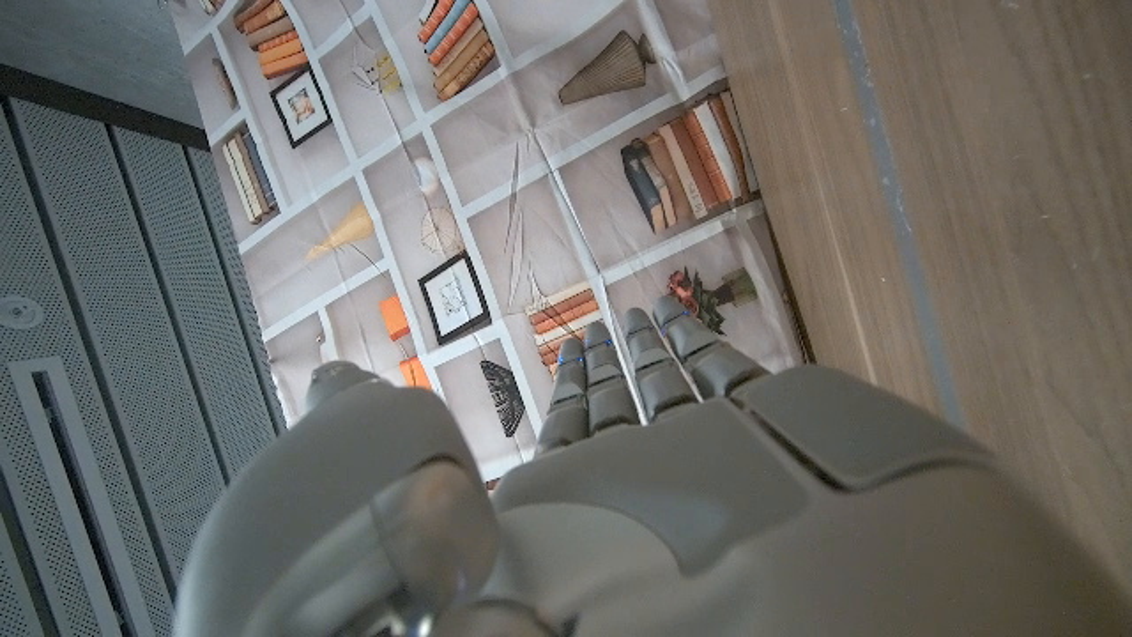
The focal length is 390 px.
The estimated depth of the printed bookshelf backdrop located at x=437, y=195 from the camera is 61.3 centimeters.
